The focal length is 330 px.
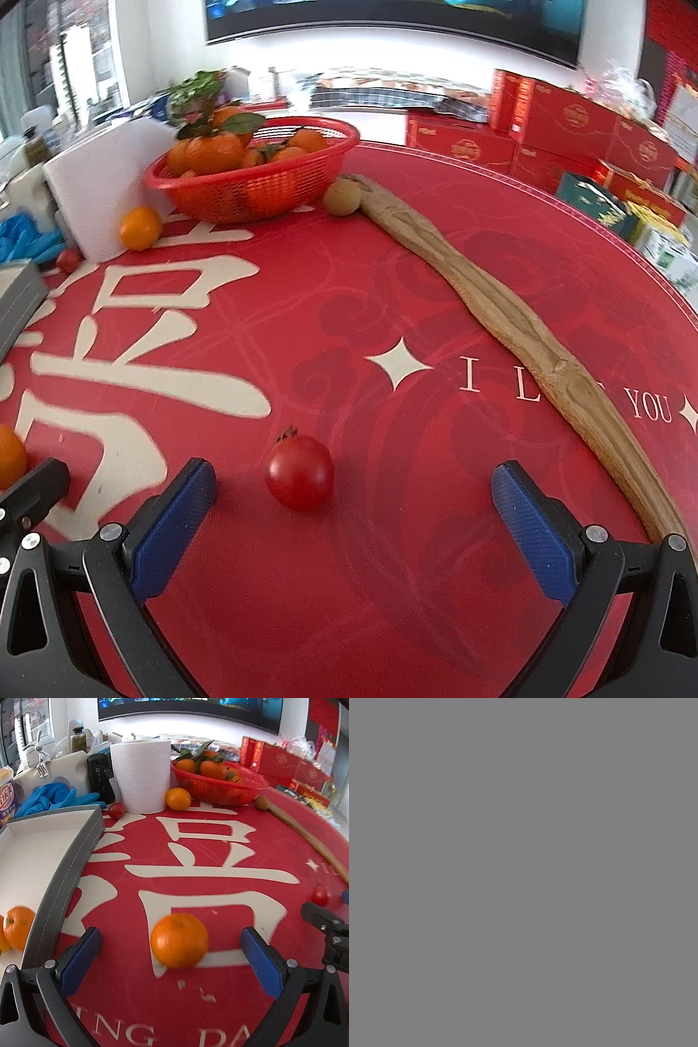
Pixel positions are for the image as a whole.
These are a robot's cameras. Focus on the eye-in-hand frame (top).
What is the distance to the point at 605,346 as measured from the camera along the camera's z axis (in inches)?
5.80

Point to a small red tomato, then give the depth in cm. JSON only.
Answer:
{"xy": [299, 472], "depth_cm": 9.3}

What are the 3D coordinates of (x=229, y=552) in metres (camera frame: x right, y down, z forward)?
(-0.041, 0.068, 0.091)

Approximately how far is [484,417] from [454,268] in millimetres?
85

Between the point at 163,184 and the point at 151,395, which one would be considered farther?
the point at 163,184

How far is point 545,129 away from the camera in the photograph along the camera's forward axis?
0.850 m

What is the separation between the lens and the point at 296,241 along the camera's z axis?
200mm

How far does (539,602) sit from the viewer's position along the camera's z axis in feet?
0.247

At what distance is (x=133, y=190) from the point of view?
0.623 feet

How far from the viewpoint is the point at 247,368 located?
0.139 m

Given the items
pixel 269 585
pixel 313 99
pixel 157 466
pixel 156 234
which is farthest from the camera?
pixel 313 99

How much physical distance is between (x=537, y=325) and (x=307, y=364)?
112 millimetres

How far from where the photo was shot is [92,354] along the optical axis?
5.73 inches

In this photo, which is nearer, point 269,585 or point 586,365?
point 269,585

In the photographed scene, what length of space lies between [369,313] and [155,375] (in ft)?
0.354

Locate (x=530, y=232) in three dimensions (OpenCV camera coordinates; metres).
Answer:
(0.140, -0.092, 0.218)

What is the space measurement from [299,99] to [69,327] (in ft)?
4.707

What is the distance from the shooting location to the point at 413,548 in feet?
0.305
